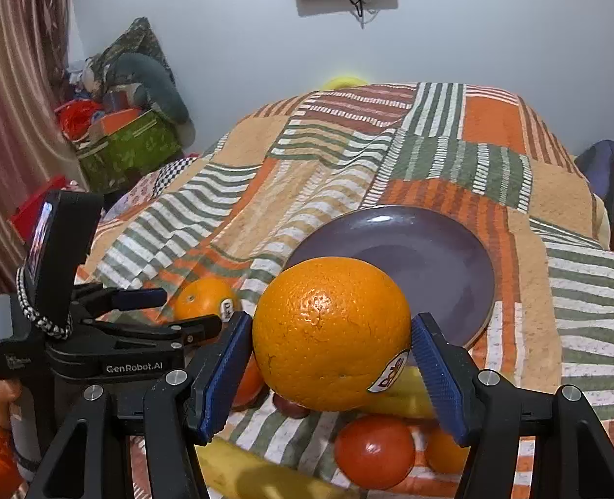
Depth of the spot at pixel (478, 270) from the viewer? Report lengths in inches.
That's 9.1 in.
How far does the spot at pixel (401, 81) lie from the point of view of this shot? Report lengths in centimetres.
The spot at pixel (401, 81) sits about 107.5 cm away.
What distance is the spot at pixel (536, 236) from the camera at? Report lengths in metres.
0.255 m, roughly.
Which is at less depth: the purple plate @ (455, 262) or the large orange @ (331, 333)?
the large orange
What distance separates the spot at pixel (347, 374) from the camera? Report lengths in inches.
The camera is 4.0 in from the spot at pixel (347, 374).
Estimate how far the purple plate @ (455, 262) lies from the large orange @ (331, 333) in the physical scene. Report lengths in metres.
About 0.199 m.
